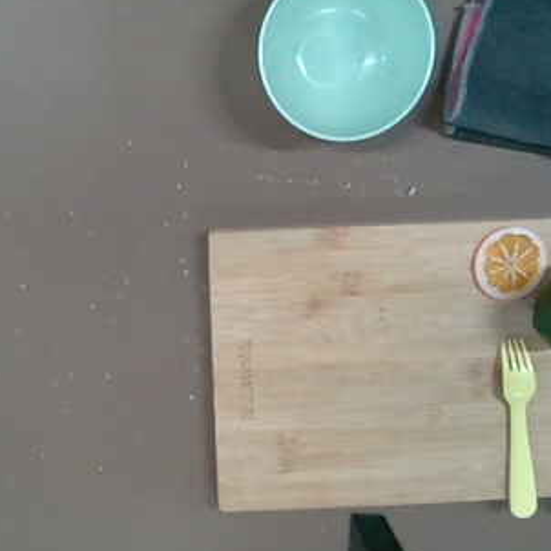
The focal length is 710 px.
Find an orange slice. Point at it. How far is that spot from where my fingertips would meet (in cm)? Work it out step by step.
Where the fingertips would meet: at (147, 530), depth ≈ 16.4 cm
Orange slice: at (511, 256), depth ≈ 53.7 cm
Ahead = object depth - fingertip depth = 53.7 - 16.4 = 37.3 cm
Right of the fingertips ≈ 25.3 cm
Down from the fingertips ≈ -7.2 cm
Straight-line distance = √(ahead² + right² + down²) = √(37.3² + 25.3² + (-7.2)²) = 45.6 cm
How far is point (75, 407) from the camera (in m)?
0.583
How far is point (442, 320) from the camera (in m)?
0.552
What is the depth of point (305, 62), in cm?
51.3
